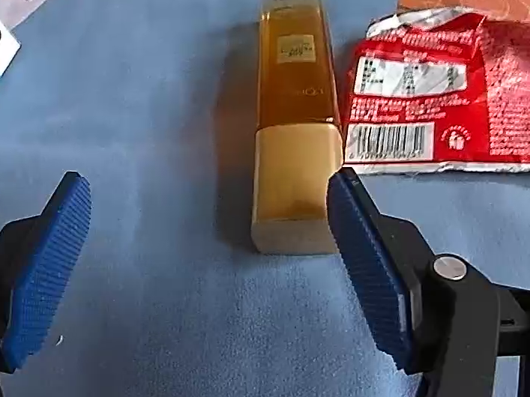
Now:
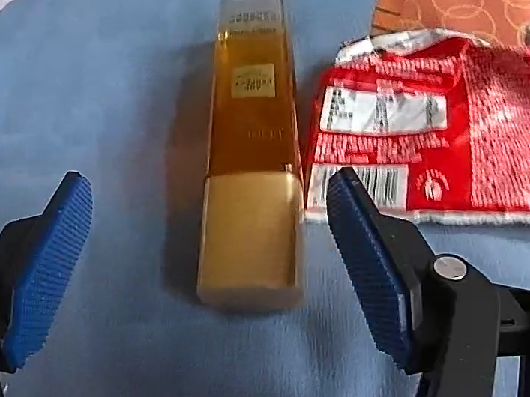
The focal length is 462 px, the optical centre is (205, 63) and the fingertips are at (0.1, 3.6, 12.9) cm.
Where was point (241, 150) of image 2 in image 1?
[288, 107]
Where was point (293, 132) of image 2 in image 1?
[332, 93]
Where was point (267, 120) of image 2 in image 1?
[310, 82]
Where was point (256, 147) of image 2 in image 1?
[301, 104]
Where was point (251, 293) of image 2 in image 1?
[301, 231]
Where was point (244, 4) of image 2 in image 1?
out of view
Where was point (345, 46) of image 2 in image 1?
[374, 23]
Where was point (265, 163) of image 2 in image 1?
[311, 117]
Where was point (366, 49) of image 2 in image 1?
[393, 25]
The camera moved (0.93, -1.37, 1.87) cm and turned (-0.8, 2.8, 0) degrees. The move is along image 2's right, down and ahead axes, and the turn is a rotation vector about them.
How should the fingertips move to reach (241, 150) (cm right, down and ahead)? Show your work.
Same point in image 1: (288, 107)
Lens distortion: small
Without the rotation = (288, 107) rotated by (0.8, -2.8, 0) degrees = (265, 100)
Parallax in y = 100 - 150 = -50 px
Pixels from centre = 100 - 63 = 37 px
Depth = (focal length * move down - pixels from centre * move ahead) / parallax = (462 * (-1.37) - 37 * 1.87) / (-50) = (-632.94 - 69.19) / (-50) = -702.13 / (-50) = 14.0 cm
Right of the camera = (x - centre x) * depth / focal length = (241 - 205) * 14.0 / 462 = 1.1 cm
Down from the camera = (y - centre y) * depth / focal length = (150 - 63) * 14.0 / 462 = 2.6 cm
From the fingertips = (right, down, depth) - fingertips = (1.1, 2.6, 14.0) - (0.1, 3.6, 12.9) = (1.0, -1.0, 1.1) cm
Between the fingers? maybe
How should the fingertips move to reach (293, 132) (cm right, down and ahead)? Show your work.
Same point in image 1: (332, 93)
Lens distortion: small
Without the rotation = (332, 93) rotated by (0.8, -2.8, 0) degrees = (308, 86)
Parallax in y = 86 - 132 = -46 px
Pixels from centre = 86 - 63 = 23 px
Depth = (focal length * move down - pixels from centre * move ahead) / parallax = (462 * (-1.37) - 23 * 1.87) / (-46) = (-632.94 - 43.01) / (-46) = -675.95 / (-46) = 14.7 cm
Right of the camera = (x - centre x) * depth / focal length = (293 - 205) * 14.7 / 462 = 2.8 cm
Down from the camera = (y - centre y) * depth / focal length = (132 - 63) * 14.7 / 462 = 2.2 cm
From the fingertips = (right, down, depth) - fingertips = (2.8, 2.2, 14.7) - (0.1, 3.6, 12.9) = (2.7, -1.4, 1.8) cm
Between the fingers? no
